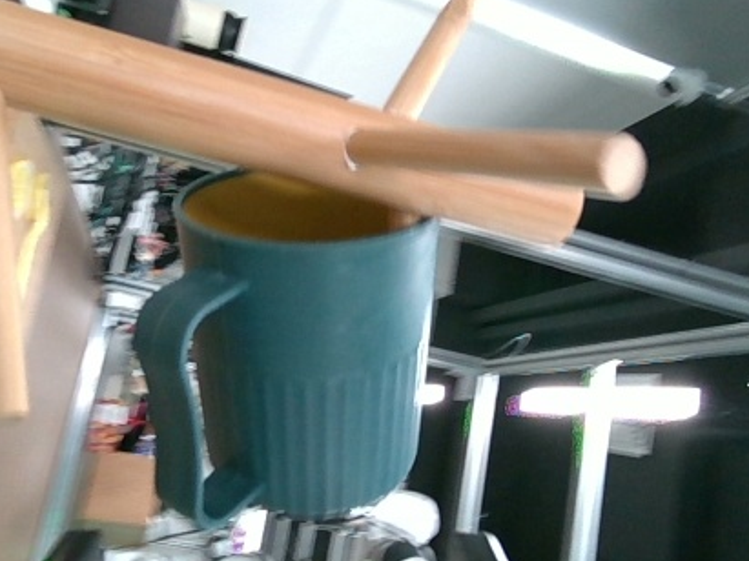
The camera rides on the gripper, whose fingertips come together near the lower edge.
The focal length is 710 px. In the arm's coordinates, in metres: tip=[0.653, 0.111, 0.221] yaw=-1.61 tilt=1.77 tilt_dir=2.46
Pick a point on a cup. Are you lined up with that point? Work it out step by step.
Cup: at (312, 361)
Where the gripper would land, going straight down: left of the picture
Offset right in the picture ≈ 0.017 m
Offset up in the picture ≈ -0.046 m
Picture right, in the arm's axes = (cos(yaw), sin(yaw)) = (cos(-1.61), sin(-1.61)) = (-0.039, -0.999)
Picture up, in the arm's axes = (-sin(yaw), cos(yaw)) = (0.999, -0.039)
Move = offset right × picture right + offset up × picture up = 0.017 × (-0.039, -0.999) + (-0.046) × (0.999, -0.039) = (-0.047, -0.015) m
Target = tip + move = (0.653, 0.111) + (-0.047, -0.015) = (0.606, 0.096) m
Distance to move = √((-0.047)² + (-0.015)²) = 0.049 m
Lined up (within 0.02 m)? 0.049 ≥ 0.02, so no
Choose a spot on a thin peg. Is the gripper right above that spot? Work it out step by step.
Thin peg: at (496, 153)
Where the gripper would land, going straight down: left of the picture
Offset right in the picture ≈ 0.093 m
Offset up in the picture ≈ -0.036 m
Picture right, in the arm's axes = (cos(yaw), sin(yaw)) = (cos(-1.61), sin(-1.61)) = (-0.039, -0.999)
Picture up, in the arm's axes = (-sin(yaw), cos(yaw)) = (0.999, -0.039)
Move = offset right × picture right + offset up × picture up = 0.093 × (-0.039, -0.999) + (-0.036) × (0.999, -0.039) = (-0.040, -0.092) m
Target = tip + move = (0.653, 0.111) + (-0.040, -0.092) = (0.613, 0.019) m
Distance to move = √((-0.040)² + (-0.092)²) = 0.100 m
Lined up (within 0.02 m)? 0.100 ≥ 0.02, so no
